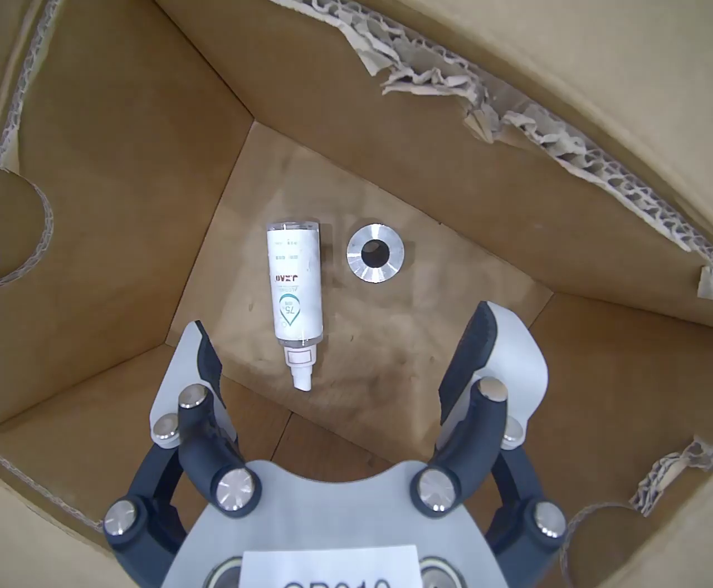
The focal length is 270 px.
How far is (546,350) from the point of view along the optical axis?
208 mm

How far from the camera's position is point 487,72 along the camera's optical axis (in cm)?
7.9

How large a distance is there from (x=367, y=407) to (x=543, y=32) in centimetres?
26.5

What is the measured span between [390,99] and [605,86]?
2.77 inches

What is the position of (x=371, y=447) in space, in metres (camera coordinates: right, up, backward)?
(0.030, -0.143, -0.264)

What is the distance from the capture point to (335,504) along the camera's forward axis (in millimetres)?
67

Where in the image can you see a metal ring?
[376, 253]

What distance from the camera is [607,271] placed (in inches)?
5.31

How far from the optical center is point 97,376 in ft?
0.66

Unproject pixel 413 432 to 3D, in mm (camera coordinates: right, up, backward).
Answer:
(70, -127, -258)

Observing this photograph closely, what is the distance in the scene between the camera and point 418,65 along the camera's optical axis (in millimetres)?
79

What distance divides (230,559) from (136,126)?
0.18m

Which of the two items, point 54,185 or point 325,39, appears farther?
point 54,185

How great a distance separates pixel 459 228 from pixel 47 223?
0.803ft

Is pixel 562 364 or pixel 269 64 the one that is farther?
pixel 562 364

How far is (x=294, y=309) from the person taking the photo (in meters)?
0.21

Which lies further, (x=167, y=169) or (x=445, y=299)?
(x=445, y=299)

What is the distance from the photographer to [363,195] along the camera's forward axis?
22.4 centimetres

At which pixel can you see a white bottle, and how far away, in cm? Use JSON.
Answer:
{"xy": [294, 290], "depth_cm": 20.5}
